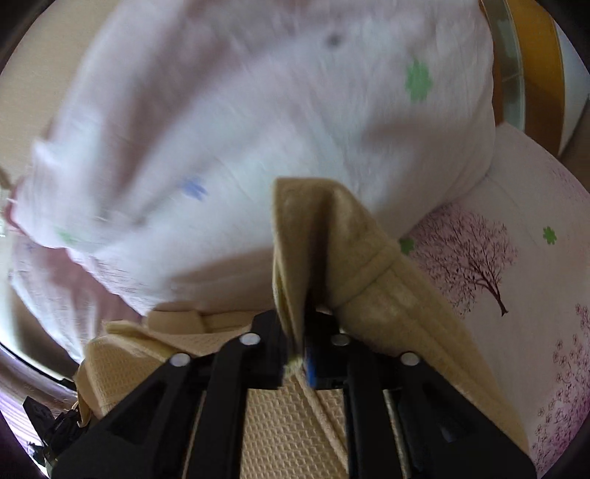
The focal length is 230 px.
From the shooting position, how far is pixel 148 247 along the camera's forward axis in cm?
14.9

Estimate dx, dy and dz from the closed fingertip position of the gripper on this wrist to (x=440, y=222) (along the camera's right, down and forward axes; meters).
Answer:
(0.151, -0.057, 0.075)

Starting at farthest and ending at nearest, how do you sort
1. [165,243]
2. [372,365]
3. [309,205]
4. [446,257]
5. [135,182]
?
[446,257]
[165,243]
[135,182]
[309,205]
[372,365]

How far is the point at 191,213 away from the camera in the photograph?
0.13m

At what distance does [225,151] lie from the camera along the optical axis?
10.6 cm

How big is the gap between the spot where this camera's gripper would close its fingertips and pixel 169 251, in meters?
0.10

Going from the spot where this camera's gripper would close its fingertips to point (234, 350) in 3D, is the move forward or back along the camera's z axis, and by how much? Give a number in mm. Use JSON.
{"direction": "back", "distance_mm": 60}

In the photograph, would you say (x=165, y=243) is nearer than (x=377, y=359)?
No

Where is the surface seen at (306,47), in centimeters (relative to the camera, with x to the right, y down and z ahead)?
(0.4, -8.4, 7.2)

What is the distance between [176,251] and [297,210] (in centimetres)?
11.5

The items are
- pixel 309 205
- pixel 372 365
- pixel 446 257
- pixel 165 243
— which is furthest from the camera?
pixel 446 257

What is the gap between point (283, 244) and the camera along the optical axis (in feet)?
0.27

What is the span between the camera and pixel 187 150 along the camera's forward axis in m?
0.10

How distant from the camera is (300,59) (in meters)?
0.08

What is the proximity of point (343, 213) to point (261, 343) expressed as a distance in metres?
0.06

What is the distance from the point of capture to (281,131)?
0.10 meters

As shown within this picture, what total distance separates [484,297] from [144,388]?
0.765 feet

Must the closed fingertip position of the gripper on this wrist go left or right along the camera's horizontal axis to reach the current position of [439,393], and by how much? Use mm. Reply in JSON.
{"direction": "right", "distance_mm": 43}

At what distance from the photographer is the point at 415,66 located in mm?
78

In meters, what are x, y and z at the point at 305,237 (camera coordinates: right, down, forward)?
(0.004, -0.002, 0.089)

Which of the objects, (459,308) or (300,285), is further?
(459,308)

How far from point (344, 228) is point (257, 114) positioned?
0.217ft

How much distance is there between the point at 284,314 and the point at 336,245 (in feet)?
0.12

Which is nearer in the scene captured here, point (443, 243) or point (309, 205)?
point (309, 205)

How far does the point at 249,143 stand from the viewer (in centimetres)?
10.5

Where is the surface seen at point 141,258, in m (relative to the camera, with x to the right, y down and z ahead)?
(-0.129, 0.014, 0.158)
